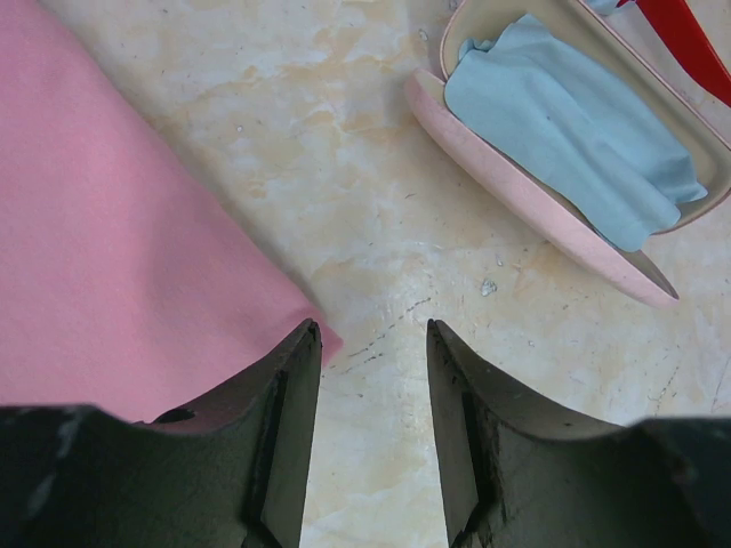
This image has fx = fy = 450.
The lateral correction needed for the small light blue cloth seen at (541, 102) is to the right.
The axial distance from the jaws to the small light blue cloth is 12.0 centimeters.
